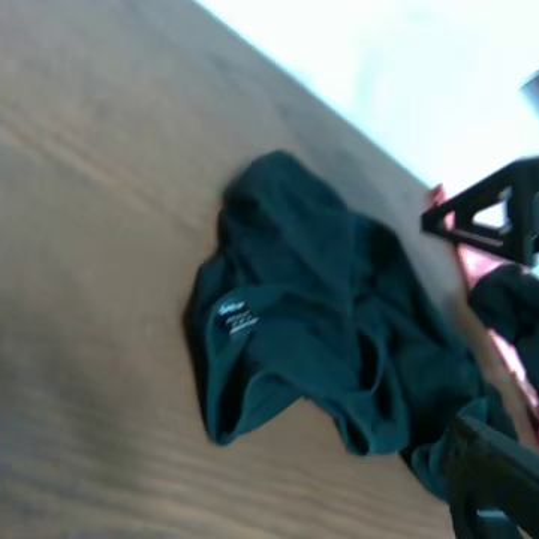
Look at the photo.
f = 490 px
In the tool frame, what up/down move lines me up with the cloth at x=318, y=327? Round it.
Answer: 5 in down.
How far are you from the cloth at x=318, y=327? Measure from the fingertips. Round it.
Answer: Around 10 in.
